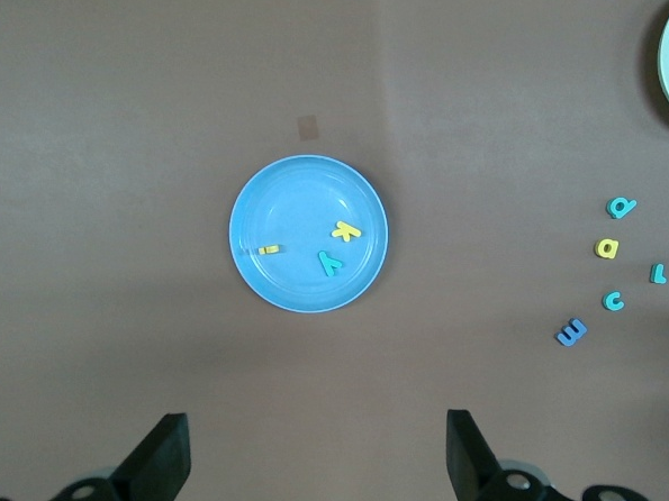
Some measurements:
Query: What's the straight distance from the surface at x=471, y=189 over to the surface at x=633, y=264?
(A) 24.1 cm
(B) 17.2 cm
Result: A
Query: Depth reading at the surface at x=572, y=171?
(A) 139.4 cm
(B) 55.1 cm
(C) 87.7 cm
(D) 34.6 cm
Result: B
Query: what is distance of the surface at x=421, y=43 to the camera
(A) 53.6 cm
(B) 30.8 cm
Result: A
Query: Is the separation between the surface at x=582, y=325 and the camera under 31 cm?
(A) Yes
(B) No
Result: B
